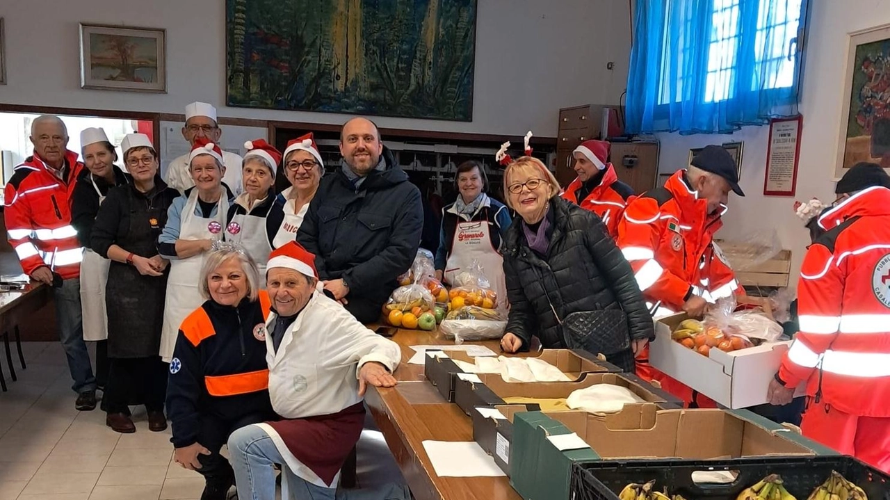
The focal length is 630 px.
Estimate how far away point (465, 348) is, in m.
2.211
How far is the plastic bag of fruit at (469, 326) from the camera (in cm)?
243.8
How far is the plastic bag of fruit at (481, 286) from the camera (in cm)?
280.7
